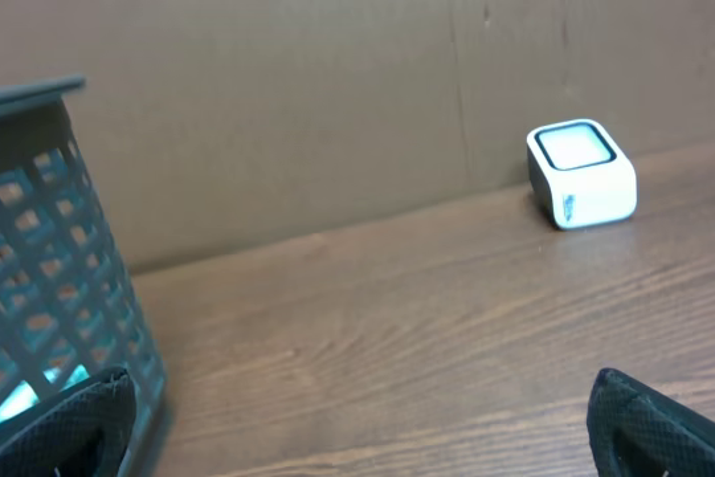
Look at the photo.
Q: What's the lateral misalignment of the basket @ <16, 316> relative to the jaws, in inches?
A: left: 7.0 inches
Q: Along the line the hand is pointing, how far ahead of the fingertips does the basket @ <16, 316> lie, in inches?
A: 4.4 inches
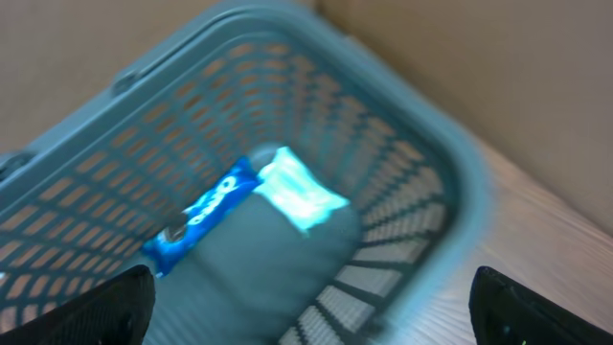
Q: What's the lateral misalignment of the blue Oreo packet @ <217, 201> relative to the jaws, in inches?
A: left: 5.2 inches
Q: Along the line the hand is pointing, how far ahead of the fingertips does the basket @ <256, 81> lie, in inches?
A: 12.9 inches
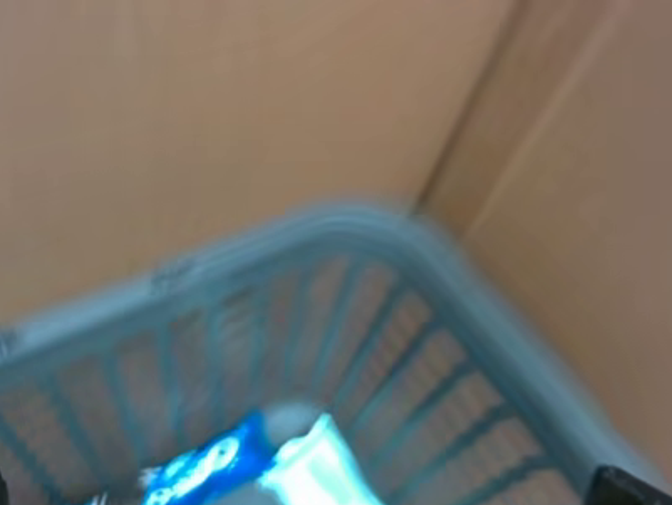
Q: What's the lateral misalignment of the blue Oreo packet @ <230, 460> relative to the jaws, in inches?
A: left: 2.0 inches
Q: Along the line the hand is pointing, how far ahead of the fingertips does the basket @ <336, 311> lie, in inches?
A: 12.4 inches
